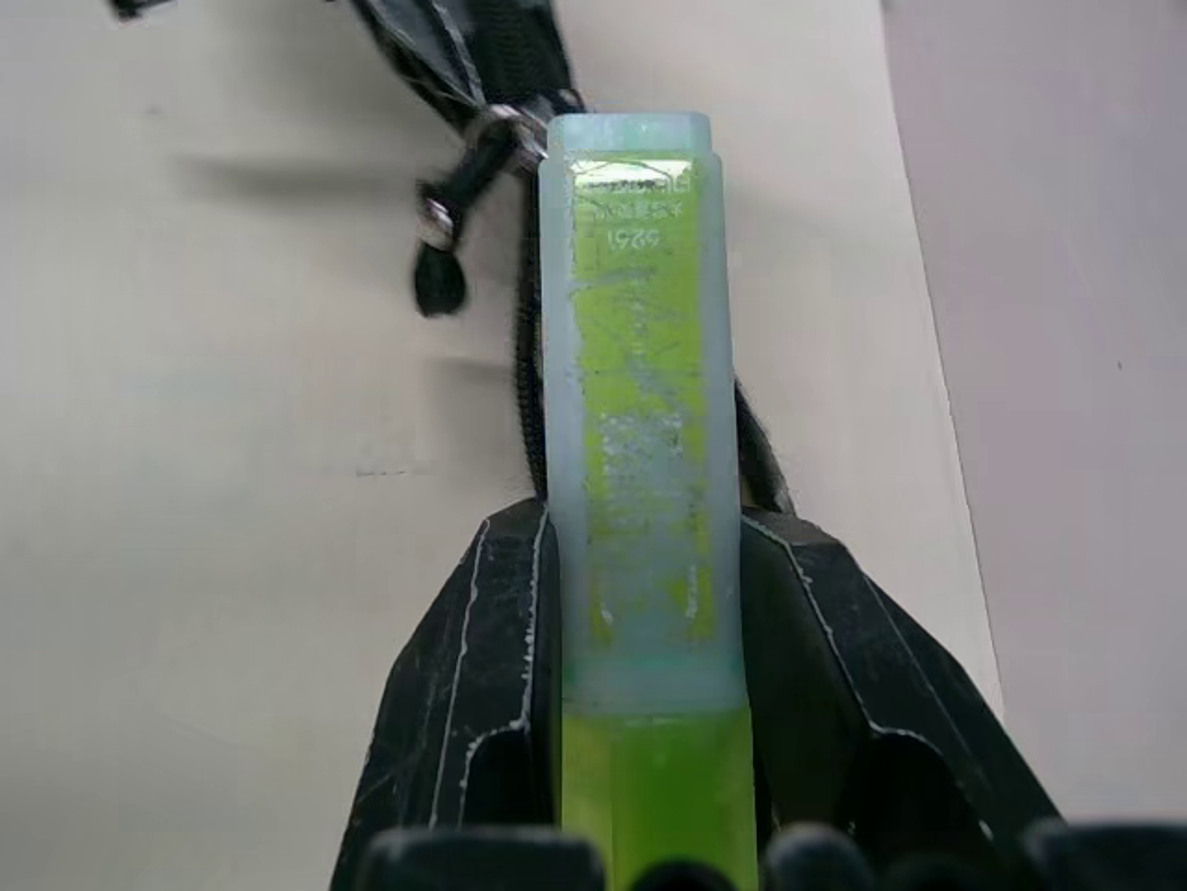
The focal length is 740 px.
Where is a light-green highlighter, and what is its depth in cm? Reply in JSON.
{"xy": [638, 370], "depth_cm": 9.2}
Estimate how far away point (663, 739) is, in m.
0.09
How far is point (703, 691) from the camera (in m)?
0.09
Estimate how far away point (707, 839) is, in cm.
8.6
